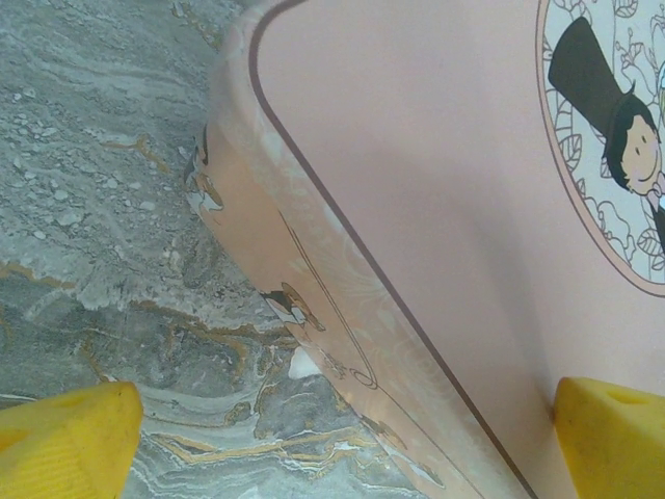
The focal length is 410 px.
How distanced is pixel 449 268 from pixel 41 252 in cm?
11.8

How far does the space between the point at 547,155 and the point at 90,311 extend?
0.137 meters

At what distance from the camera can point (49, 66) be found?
0.126 metres

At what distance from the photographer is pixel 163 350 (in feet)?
0.441

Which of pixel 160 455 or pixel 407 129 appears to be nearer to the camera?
pixel 407 129

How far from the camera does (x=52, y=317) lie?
0.121 metres

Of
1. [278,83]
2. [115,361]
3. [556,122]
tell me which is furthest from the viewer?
[115,361]

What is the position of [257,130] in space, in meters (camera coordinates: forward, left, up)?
(0.067, 0.013, 0.020)

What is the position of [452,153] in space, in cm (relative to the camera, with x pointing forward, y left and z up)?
(8.3, -2.3, 2.0)

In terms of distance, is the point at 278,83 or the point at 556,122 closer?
the point at 278,83

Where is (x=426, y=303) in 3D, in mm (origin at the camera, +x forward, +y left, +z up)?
(77, -17, -10)

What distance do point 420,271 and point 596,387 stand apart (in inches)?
1.76

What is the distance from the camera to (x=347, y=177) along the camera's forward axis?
2.81 inches

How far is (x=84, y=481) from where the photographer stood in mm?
76

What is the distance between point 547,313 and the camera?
9.4cm

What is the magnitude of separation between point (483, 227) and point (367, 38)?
0.044 metres

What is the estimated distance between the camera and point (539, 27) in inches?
3.95

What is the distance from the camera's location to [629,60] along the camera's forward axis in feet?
0.391

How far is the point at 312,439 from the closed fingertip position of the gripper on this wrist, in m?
0.074

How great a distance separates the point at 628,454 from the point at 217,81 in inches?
3.74

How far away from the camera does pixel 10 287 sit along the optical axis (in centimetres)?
11.7

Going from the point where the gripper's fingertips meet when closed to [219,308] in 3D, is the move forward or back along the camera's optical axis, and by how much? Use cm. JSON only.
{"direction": "forward", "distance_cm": 5.1}

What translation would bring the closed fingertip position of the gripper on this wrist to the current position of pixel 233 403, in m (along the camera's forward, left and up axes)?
(0.050, 0.038, -0.019)

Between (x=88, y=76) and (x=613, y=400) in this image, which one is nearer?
(x=613, y=400)

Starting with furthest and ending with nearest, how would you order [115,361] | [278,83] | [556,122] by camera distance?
[115,361] > [556,122] > [278,83]

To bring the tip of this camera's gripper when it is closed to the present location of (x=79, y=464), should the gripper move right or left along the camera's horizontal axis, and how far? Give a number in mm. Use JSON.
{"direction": "left", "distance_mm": 49}

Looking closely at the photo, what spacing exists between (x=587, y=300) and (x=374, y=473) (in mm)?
113
